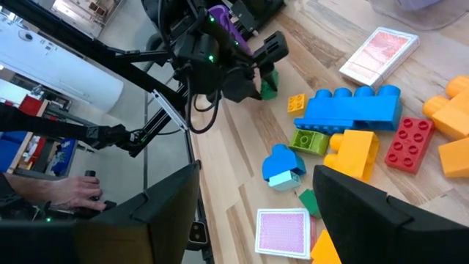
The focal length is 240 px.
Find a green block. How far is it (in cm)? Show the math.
Pixel: (310, 141)
Opposite edges: (307, 152), (311, 131)
Span in the image = sqrt((311 - 307)^2 + (152 - 131)^2) = 21 px
True span: about 3.5 cm
Distance from the camera = focal length * true span / span in the image = 240 * 3.5 / 21 = 40.0 cm
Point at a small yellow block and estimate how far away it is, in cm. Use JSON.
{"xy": [297, 101], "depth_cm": 43.1}
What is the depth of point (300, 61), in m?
0.495
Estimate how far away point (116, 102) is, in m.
4.305
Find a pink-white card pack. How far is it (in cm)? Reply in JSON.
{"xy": [283, 235], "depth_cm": 34.6}
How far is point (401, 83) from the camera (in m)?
0.339
